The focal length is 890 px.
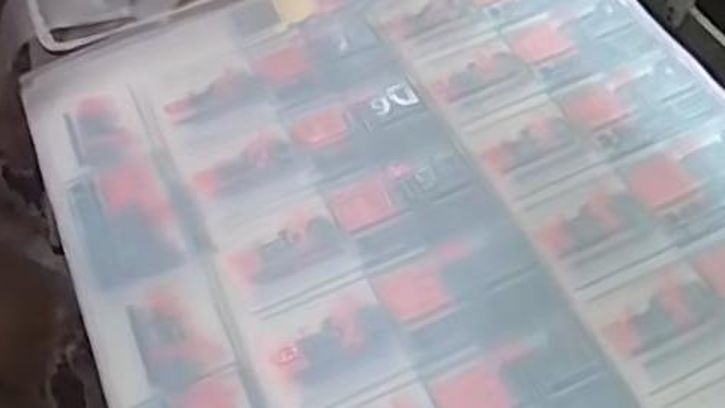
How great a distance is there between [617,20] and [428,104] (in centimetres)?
22.7

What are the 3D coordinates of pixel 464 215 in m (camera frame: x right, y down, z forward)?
(0.090, 0.010, 0.779)

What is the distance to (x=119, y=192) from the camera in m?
0.820

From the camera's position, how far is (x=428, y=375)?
693 millimetres

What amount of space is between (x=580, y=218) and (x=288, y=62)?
334mm

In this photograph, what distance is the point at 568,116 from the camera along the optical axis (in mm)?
839

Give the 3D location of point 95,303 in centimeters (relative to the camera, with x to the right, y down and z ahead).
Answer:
(-22.7, 8.4, 76.0)

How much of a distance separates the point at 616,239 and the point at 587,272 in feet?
0.133

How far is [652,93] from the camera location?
0.850 meters

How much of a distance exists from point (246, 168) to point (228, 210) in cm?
4.6

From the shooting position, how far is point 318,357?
0.707m

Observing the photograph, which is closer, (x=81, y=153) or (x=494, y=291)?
(x=494, y=291)

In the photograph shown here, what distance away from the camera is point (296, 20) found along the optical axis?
37.23 inches

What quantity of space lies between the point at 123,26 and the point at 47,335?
0.917 m

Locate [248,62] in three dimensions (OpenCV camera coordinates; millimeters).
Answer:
(-117, -146, 906)

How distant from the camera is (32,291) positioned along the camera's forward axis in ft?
5.793

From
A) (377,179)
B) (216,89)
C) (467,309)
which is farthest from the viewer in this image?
(216,89)

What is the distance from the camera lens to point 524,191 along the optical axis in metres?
0.788

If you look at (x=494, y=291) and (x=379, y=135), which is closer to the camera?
(x=494, y=291)

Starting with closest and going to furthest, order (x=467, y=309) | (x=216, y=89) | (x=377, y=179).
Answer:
(x=467, y=309), (x=377, y=179), (x=216, y=89)

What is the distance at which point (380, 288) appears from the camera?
0.740m

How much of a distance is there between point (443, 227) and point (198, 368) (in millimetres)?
237
